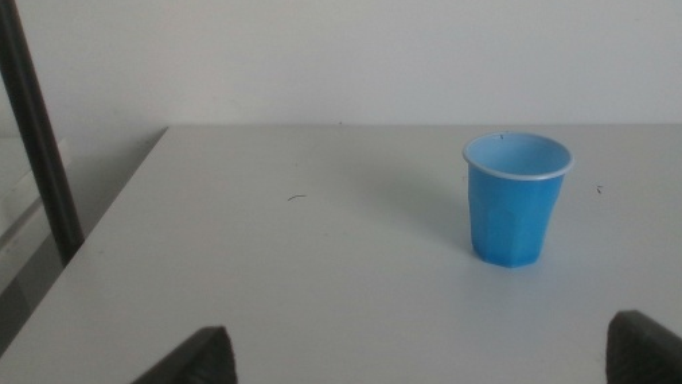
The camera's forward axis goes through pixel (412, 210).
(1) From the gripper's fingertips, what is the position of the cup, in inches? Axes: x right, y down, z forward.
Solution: (2.4, -1.4, 10.2)
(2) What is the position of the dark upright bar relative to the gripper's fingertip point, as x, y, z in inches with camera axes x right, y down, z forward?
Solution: (-9.8, -3.6, 10.9)
